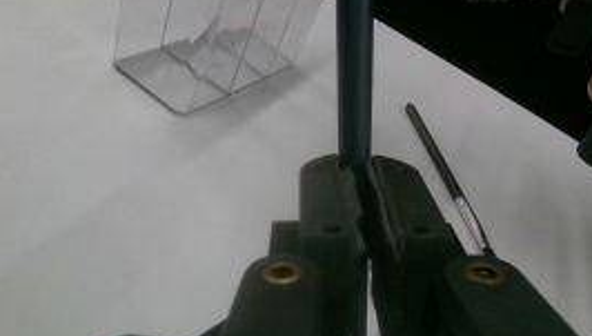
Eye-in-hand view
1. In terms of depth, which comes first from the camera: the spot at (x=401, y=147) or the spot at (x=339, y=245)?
The spot at (x=339, y=245)
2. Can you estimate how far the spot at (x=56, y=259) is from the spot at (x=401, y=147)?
~22.9 centimetres
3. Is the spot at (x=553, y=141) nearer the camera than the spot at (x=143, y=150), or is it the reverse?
The spot at (x=143, y=150)
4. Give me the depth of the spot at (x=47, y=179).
~21.2 centimetres
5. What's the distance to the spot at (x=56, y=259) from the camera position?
~18.7 centimetres
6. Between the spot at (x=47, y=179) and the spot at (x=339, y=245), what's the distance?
~18.2 centimetres
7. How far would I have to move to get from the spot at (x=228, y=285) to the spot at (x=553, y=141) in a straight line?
~36.5 centimetres
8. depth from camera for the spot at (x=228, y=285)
~20.7 centimetres
